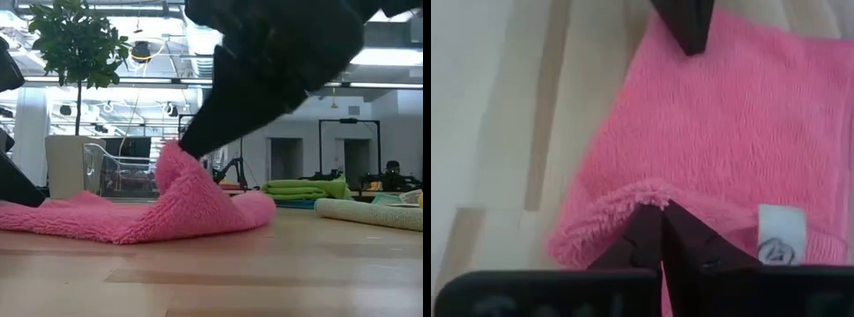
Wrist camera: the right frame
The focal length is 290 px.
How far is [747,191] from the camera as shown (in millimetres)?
167

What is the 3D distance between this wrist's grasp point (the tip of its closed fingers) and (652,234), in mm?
35

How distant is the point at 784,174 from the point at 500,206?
0.16 meters

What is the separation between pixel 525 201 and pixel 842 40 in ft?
0.85

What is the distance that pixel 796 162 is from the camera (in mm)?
178

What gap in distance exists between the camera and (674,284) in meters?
0.08

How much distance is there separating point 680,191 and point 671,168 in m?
0.02

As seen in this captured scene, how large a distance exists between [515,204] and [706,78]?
0.14 meters

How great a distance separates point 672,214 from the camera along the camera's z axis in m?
0.09

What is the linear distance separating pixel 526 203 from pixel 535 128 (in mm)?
46

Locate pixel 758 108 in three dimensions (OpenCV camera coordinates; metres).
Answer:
(0.076, -0.033, 0.192)

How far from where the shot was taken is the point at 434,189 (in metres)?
0.15

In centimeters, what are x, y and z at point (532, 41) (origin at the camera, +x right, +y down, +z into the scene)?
(-7.8, -8.2, 19.6)

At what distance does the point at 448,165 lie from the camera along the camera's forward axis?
0.15m

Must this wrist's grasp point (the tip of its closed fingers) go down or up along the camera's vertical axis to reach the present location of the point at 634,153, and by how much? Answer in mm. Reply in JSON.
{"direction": "up", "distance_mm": 22}

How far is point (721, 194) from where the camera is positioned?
0.16 metres

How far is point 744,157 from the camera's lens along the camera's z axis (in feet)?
0.58

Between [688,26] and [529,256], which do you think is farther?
[688,26]

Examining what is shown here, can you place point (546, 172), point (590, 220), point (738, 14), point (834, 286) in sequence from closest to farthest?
point (834, 286) < point (590, 220) < point (546, 172) < point (738, 14)

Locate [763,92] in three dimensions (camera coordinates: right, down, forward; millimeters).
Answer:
(82, -45, 198)

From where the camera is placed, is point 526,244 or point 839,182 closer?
point 526,244

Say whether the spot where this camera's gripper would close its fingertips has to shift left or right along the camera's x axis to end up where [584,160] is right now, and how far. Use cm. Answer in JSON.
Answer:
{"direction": "left", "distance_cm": 4.0}

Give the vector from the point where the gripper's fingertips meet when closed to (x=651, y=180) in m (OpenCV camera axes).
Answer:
(-0.001, -0.007, 0.047)

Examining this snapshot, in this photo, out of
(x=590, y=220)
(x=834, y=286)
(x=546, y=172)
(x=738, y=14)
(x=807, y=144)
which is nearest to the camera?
(x=834, y=286)

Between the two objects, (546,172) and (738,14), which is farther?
(738,14)

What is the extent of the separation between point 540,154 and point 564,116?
29 mm

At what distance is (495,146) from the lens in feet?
0.53
